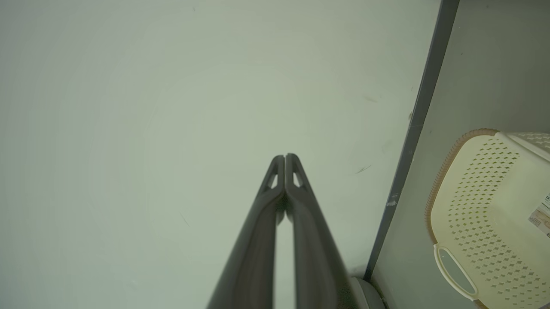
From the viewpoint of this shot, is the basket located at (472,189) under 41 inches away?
Yes
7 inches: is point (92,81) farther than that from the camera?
Yes
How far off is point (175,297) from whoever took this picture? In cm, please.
106.7 centimetres
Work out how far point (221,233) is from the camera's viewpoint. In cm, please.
81.5 centimetres
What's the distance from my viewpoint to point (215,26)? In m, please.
0.424 metres
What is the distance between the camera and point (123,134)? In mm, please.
534 millimetres
